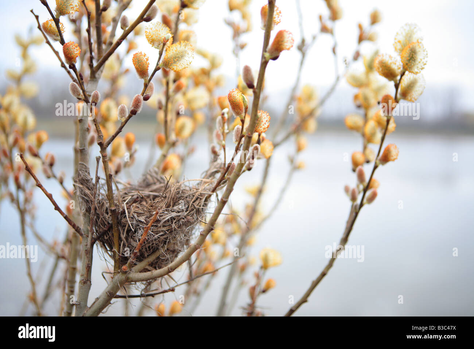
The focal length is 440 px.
(1) Distance from the willow branch at (x=349, y=223) to the thin twig at (x=50, y=196) (centimeters)?
Solution: Roughly 23.0 cm.
(2) The willow branch at (x=349, y=223): how wide (centimeters)?
Solution: Roughly 0.5 cm.
(3) What distance separates the thin twig at (x=50, y=196) from the camera (centimeters)?
Solution: Roughly 30.6 cm.
(4) gripper aperture needed for the thin twig at (x=50, y=196) (centimeters)?
Solution: Roughly 0.3 cm.
(5) What is the maximum extent of the thin twig at (x=50, y=196) (centimeters)?
Solution: Roughly 7.1 cm.
(6) If I'm looking through this camera, how far away is the willow branch at (x=349, y=223) (centimeters)?
Solution: Roughly 36.0 cm.
